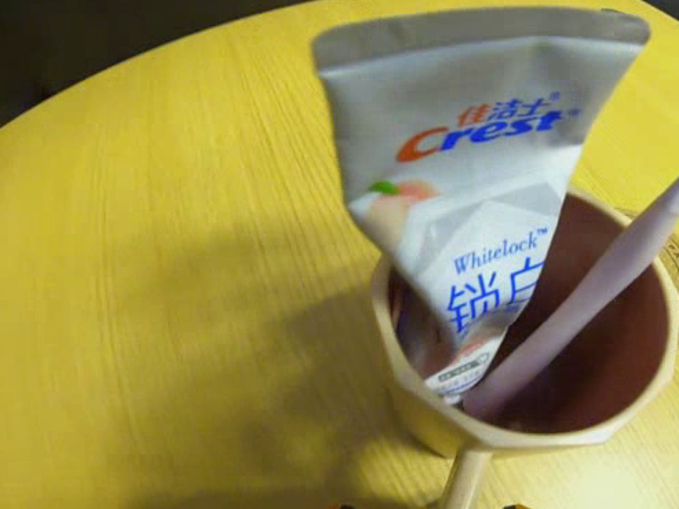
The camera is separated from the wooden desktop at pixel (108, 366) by 0.217 meters.
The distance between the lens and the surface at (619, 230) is 0.111 meters.
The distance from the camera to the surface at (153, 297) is 0.236 meters.
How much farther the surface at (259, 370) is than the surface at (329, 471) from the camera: 0.031 meters.
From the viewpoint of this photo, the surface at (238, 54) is 0.362 meters away.
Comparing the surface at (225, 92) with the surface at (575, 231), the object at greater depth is the surface at (225, 92).
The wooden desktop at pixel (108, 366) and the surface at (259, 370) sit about 0.094 meters from each other.
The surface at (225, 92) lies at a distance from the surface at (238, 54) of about 0.069 meters.
